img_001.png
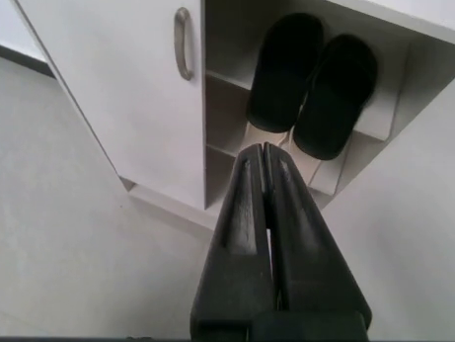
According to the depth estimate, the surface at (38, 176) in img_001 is 111.1 cm from the camera.
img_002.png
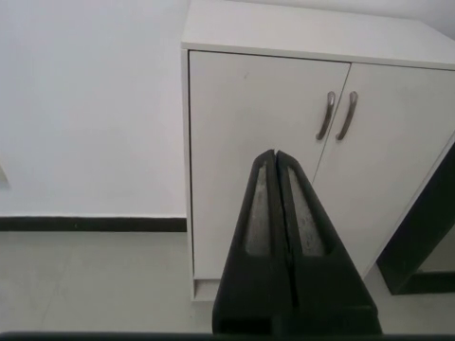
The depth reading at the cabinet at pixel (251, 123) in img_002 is 52.9 cm.
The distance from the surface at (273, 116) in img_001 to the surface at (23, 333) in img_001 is 94.8 cm.
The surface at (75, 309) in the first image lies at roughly 96.1 cm from the camera.
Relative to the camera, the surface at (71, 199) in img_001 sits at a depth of 107.1 cm.
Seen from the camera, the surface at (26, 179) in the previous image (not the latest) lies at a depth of 110.7 cm.
